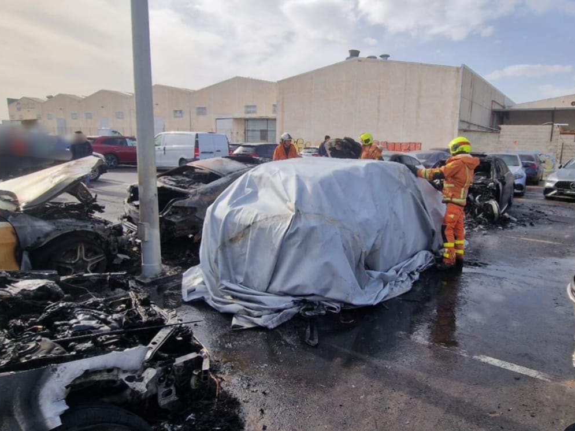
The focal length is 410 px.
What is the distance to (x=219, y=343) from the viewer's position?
12.2 ft

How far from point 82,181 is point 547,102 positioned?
40197 mm

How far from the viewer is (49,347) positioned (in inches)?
82.6

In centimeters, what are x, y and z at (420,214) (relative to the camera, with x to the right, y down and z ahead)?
(187, -2, 545)

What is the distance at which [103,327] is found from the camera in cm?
247

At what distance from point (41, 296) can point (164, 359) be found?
1088mm

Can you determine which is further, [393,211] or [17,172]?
[17,172]

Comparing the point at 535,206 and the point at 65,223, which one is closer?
the point at 65,223

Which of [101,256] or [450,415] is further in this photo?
[101,256]

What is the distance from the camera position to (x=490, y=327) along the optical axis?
12.4 ft

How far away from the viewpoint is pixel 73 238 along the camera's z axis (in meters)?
5.10

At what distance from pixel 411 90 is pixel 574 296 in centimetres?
2617

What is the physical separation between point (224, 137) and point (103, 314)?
1755cm

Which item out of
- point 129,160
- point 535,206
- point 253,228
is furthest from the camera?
point 129,160

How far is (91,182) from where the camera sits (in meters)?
14.8

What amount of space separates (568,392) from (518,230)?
6385 millimetres

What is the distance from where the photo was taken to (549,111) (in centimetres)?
3084

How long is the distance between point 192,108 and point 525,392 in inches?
1512

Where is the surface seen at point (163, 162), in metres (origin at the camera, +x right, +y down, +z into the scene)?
(-5.13, -2.25, 18.41)

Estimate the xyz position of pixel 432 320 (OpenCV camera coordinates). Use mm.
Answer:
(1491, 1076, 3988)

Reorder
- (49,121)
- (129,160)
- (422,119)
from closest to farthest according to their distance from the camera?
1. (49,121)
2. (129,160)
3. (422,119)

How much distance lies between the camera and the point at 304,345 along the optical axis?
11.7 feet

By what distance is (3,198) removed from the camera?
519 cm
